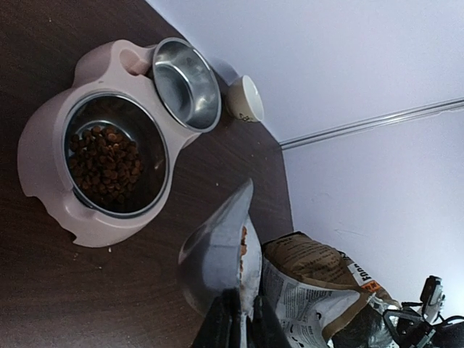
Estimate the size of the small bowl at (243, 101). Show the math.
Actual span: about 10.0 cm
Edges: (235, 80), (251, 121)
Span in the image = sqrt((251 - 235)^2 + (121 - 80)^2) = 44 px
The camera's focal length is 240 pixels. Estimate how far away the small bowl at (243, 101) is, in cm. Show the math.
Depth = focal length * actual span / span in the image = 240 * 10.0 / 44 = 54.5 cm
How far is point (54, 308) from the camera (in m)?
0.144
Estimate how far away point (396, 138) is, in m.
0.824
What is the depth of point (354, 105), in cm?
78.1
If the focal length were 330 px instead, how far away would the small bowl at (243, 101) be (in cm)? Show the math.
Depth = focal length * actual span / span in the image = 330 * 10.0 / 44 = 75.0 cm
